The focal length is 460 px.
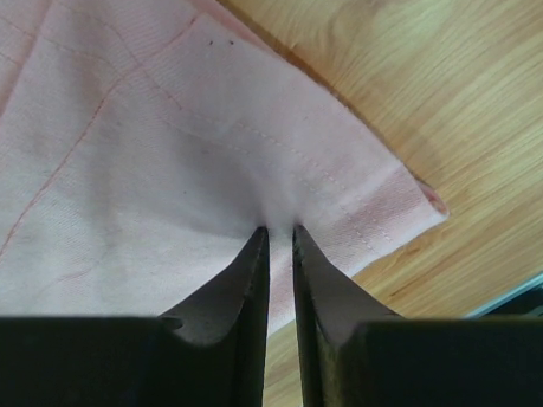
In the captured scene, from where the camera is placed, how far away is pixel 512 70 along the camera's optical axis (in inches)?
4.78

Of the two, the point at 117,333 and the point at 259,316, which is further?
the point at 259,316

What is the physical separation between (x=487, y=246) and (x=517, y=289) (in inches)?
2.84

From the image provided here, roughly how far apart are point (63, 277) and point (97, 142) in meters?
0.059

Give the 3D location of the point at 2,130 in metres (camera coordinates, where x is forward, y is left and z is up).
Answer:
(0.101, 0.059, 0.016)

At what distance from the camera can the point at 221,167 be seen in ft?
0.404

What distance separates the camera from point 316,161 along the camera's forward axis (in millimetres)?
128

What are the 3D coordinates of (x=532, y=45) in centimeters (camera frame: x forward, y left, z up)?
(11.6, -6.9, 4.2)

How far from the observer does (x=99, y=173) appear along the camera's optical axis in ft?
0.383

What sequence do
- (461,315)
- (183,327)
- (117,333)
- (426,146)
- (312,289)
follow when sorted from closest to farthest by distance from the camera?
(117,333), (183,327), (312,289), (426,146), (461,315)

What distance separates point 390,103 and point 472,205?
0.071 meters

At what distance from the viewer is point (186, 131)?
0.368ft

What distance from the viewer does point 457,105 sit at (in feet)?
0.417

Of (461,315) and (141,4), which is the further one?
(461,315)

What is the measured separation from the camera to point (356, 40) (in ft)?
0.337

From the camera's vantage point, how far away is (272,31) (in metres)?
0.096

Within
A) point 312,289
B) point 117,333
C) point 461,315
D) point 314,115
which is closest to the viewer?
point 117,333

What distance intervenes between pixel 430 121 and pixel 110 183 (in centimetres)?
9.0

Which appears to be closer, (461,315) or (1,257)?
(1,257)

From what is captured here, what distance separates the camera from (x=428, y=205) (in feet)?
0.505

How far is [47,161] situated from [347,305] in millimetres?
78

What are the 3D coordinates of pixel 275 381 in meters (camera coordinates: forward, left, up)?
(0.261, -0.002, -0.099)

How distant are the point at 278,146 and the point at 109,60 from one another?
0.047 m
